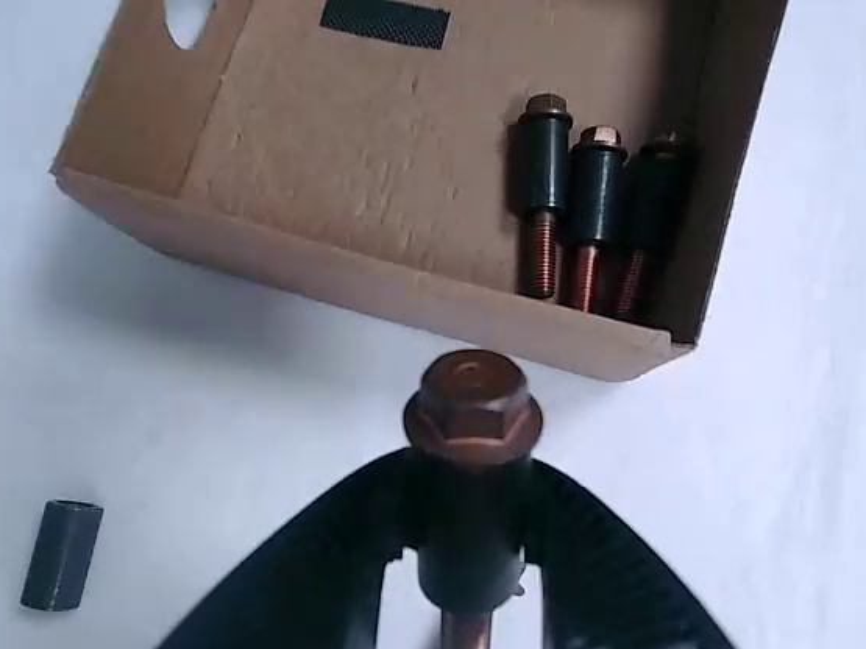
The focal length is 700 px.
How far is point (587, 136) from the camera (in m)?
0.256
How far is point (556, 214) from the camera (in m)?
0.256
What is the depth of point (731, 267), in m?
0.267
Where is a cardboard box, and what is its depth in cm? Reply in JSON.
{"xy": [372, 141], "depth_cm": 27.1}
